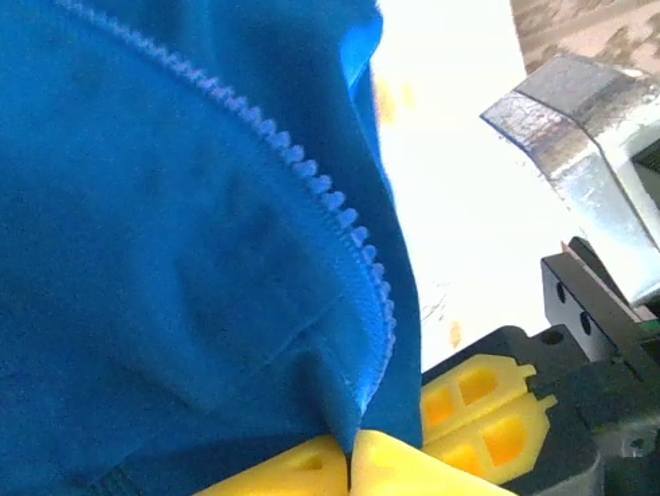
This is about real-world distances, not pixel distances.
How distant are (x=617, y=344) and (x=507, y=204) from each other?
0.374m

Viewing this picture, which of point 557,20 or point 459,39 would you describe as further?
point 557,20

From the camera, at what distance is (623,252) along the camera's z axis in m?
0.092

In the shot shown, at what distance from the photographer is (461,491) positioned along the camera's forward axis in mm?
69

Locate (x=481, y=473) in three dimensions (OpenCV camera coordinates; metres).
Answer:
(0.034, 0.050, 0.114)

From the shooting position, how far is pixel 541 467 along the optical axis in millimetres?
106

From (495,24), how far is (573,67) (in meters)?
0.500

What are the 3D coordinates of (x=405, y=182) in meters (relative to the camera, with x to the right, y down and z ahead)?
(0.048, -0.042, 0.335)

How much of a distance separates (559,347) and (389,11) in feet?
0.965

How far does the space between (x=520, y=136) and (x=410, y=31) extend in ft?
1.039

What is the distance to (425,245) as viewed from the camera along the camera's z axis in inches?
13.46

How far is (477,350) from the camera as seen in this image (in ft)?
0.473

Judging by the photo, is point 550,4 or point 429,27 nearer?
point 429,27

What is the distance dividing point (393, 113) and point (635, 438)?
267 mm

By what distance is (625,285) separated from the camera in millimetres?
96

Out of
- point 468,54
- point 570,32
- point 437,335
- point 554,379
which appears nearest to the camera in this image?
point 554,379

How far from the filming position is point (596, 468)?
0.100m

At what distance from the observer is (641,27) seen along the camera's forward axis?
0.570 meters

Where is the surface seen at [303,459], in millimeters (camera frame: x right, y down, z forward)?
(-4, 33, 80)

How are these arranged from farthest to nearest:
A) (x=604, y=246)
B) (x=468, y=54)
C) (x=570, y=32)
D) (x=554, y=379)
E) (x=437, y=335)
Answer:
(x=570, y=32)
(x=468, y=54)
(x=437, y=335)
(x=554, y=379)
(x=604, y=246)

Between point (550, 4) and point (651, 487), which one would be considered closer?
point (651, 487)

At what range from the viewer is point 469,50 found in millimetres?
471

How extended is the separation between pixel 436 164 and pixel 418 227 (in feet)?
0.204
